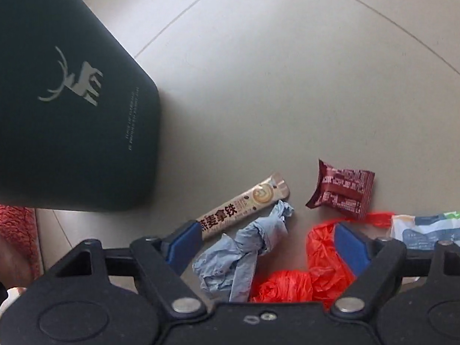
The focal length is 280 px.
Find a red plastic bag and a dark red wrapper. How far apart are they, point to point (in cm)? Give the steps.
Red plastic bag: pixel (313, 264), depth: about 28.0 cm
Dark red wrapper: pixel (343, 190), depth: about 30.2 cm
Difference in the image plane: about 8.4 cm
Depth difference = 30.2 - 28.0 = 2.2 cm
Distance = sqrt(difference in the image plane^2 + depth difference^2) = sqrt(8.4^2 + 2.2^2) = 8.7 cm
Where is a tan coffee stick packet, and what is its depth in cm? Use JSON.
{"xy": [246, 205], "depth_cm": 32.7}
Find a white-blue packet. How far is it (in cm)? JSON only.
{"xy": [439, 231], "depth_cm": 26.1}
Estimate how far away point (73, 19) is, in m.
0.183
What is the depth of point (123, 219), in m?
0.362
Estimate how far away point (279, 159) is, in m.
0.344
